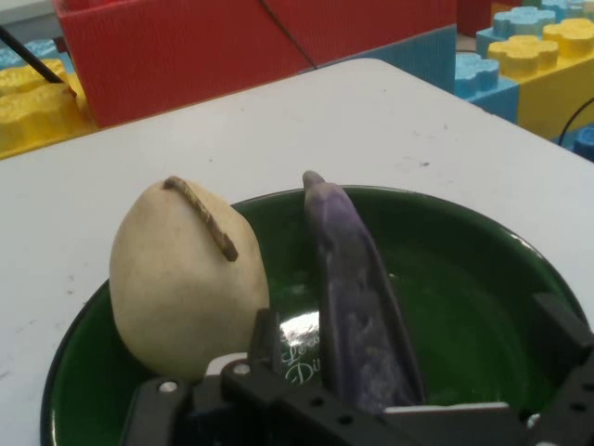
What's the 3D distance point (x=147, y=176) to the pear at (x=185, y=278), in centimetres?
About 23.7 centimetres

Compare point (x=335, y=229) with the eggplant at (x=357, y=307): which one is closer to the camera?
The eggplant at (x=357, y=307)

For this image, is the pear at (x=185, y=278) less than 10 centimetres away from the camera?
No

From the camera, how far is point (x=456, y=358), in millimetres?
About 253 millimetres

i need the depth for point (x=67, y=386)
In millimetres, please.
About 232 millimetres

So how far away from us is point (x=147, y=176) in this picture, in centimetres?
About 43.6 centimetres

